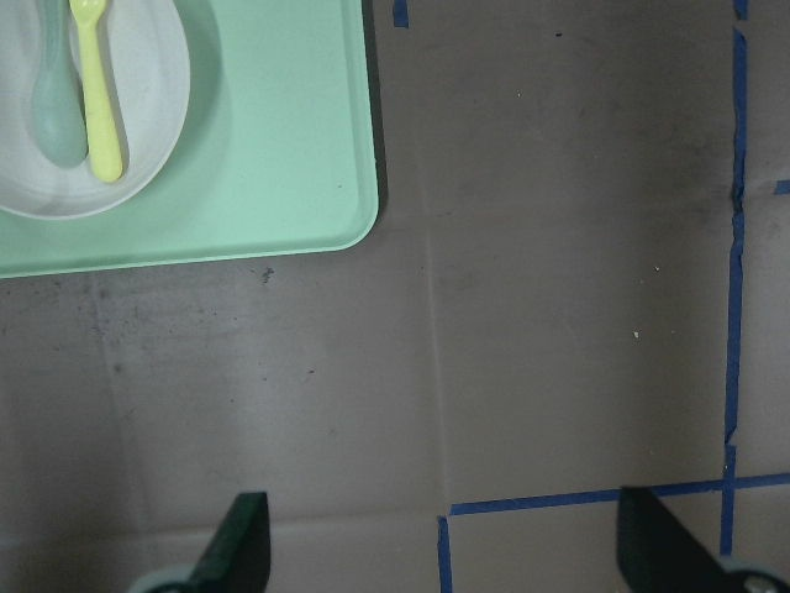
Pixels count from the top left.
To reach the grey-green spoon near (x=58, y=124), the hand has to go left.
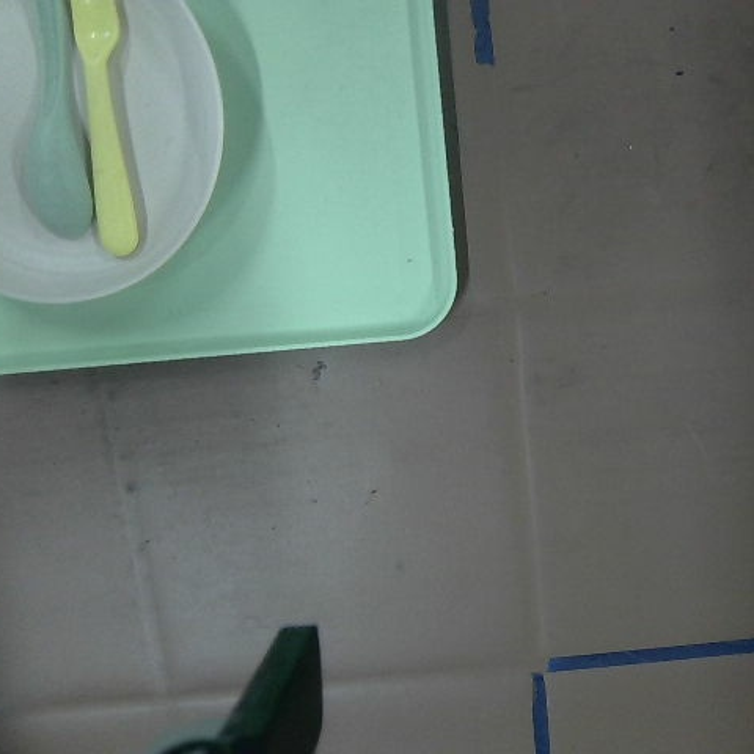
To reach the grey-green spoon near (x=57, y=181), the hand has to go left.
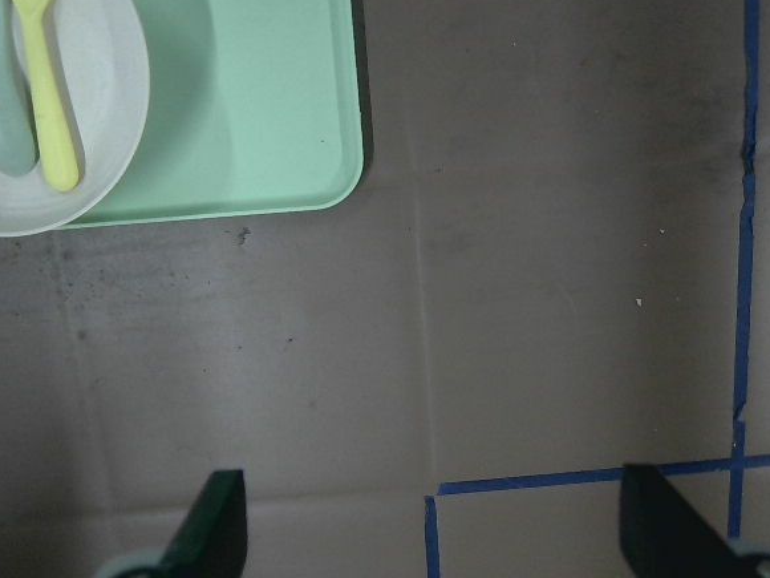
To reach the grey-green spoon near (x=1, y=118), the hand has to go left.
